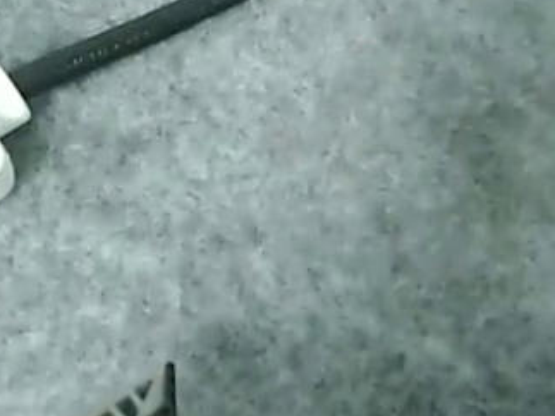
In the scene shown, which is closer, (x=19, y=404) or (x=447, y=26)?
(x=19, y=404)

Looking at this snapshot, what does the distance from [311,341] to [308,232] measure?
0.020 metres

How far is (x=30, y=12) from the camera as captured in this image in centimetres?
14.1

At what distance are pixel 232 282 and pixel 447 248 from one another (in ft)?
0.135

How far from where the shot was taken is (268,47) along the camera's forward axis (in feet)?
0.481

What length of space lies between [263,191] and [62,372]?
0.159 ft

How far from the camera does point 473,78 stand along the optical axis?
0.152m

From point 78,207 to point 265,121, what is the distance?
3.8cm

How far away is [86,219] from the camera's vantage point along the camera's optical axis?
137mm

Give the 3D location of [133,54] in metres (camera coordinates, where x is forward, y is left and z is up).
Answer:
(0.142, 0.026, 0.028)

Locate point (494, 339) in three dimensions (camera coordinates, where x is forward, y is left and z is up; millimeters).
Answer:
(146, -41, -25)

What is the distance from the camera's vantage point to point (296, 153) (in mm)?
145

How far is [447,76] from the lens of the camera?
5.94 inches

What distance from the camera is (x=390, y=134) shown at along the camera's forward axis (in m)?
0.148

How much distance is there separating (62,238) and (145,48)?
38 millimetres

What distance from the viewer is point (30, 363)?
0.435 ft

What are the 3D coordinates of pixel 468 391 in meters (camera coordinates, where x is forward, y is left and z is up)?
(0.144, -0.035, -0.034)

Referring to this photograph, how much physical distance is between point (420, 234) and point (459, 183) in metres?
0.013

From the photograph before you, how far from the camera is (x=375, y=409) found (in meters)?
0.141
